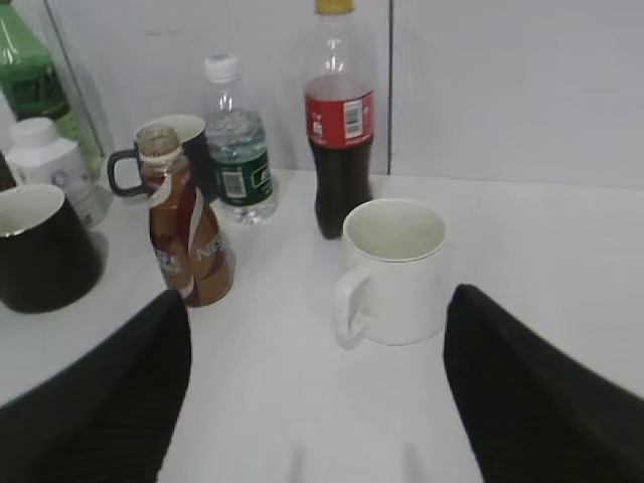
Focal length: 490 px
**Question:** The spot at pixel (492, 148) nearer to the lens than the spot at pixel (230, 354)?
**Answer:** No.

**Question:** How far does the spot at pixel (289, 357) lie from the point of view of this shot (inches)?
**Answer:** 14.9 inches.

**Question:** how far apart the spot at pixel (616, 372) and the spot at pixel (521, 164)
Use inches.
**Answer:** 10.1 inches.

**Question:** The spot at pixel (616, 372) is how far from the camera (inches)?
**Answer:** 13.7 inches.

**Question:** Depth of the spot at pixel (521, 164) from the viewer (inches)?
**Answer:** 21.3 inches.

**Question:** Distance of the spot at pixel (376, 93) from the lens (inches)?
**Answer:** 20.9 inches.

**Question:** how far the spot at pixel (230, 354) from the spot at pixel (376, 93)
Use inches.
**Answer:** 12.3 inches.

